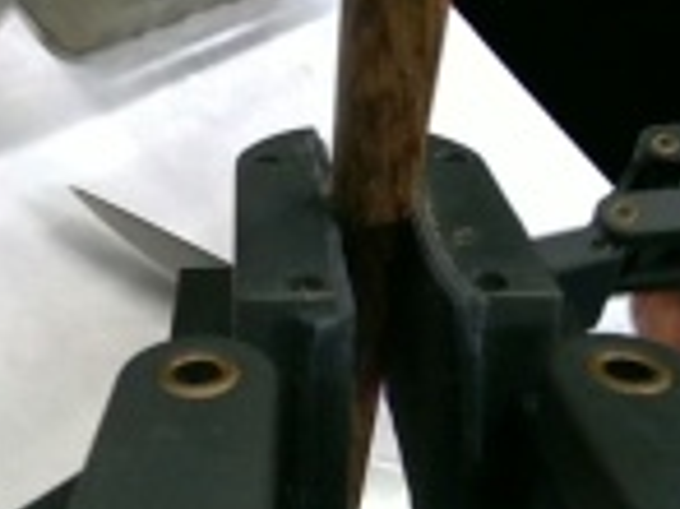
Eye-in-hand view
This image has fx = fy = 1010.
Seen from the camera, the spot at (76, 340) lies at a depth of 281 mm.
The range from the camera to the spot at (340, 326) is 79 mm.
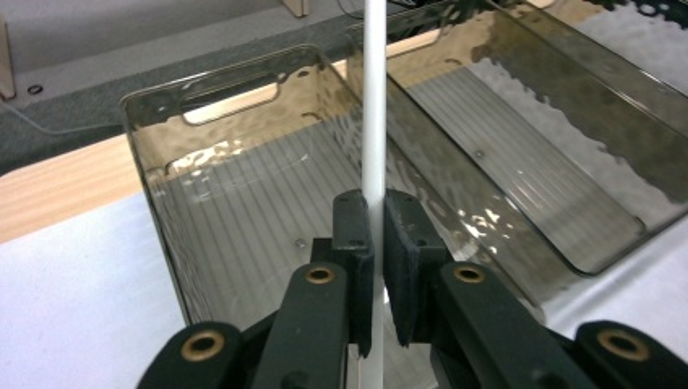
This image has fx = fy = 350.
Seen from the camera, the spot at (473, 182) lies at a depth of 232 mm.
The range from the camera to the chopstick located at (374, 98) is 90 mm.
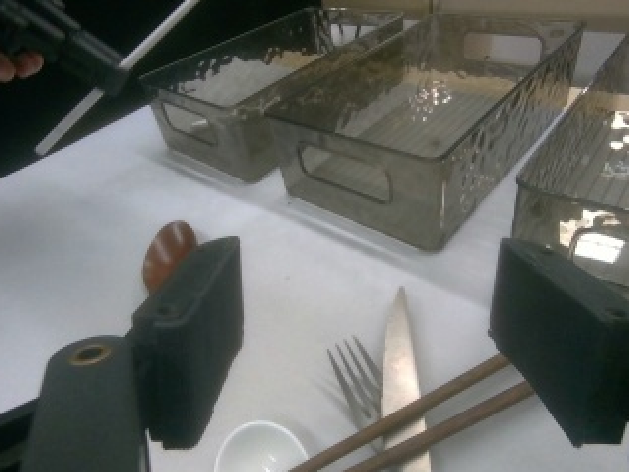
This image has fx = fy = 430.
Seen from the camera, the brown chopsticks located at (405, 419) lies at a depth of 199 mm.
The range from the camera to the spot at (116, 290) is 323 mm.
